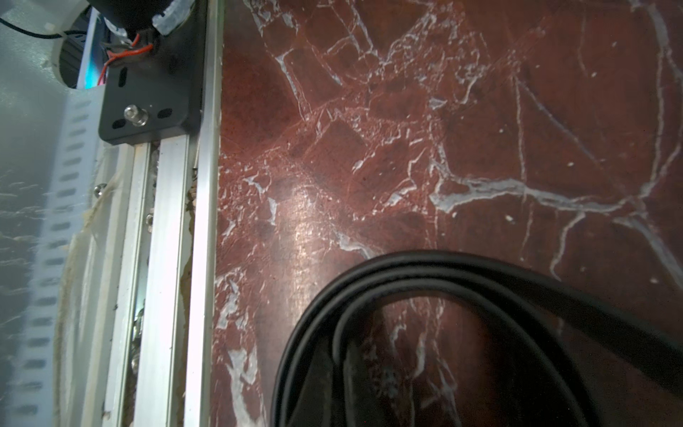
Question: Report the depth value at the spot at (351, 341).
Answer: 8.8 cm.

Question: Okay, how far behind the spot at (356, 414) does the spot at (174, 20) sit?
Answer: 10.3 cm.

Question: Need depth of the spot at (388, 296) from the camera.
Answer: 11.0 cm.

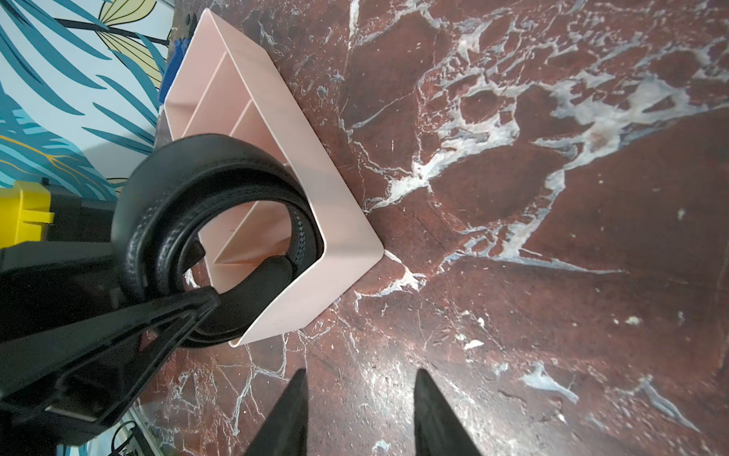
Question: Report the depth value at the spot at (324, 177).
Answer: 21.3 cm.

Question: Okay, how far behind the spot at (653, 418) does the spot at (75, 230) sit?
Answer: 23.9 cm.

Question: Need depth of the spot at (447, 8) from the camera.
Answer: 20.3 cm.

